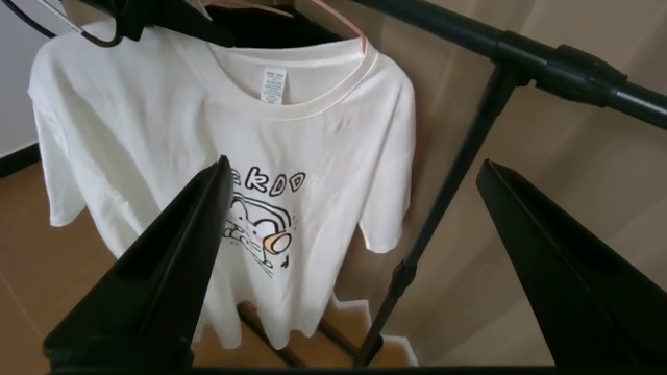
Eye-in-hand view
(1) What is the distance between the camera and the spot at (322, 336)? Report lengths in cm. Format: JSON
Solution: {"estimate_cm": 122.0}
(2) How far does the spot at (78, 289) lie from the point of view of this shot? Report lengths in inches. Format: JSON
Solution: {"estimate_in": 45.0}
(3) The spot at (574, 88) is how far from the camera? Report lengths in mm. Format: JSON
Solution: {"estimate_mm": 237}
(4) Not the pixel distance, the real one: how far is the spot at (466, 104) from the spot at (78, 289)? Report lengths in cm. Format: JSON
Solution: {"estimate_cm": 134.2}
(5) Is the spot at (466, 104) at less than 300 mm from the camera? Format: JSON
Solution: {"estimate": false}
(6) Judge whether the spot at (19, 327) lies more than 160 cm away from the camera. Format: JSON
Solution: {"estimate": false}
